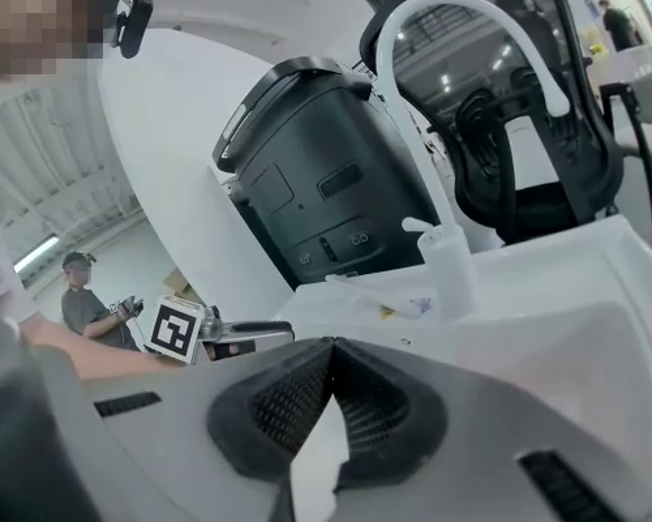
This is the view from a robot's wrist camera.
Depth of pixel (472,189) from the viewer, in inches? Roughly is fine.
18 in

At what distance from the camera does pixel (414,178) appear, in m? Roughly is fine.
0.46 m

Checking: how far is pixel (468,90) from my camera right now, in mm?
295 mm

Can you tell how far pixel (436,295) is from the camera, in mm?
275 mm

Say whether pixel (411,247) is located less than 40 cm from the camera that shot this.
no

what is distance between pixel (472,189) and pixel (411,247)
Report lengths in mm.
266 mm

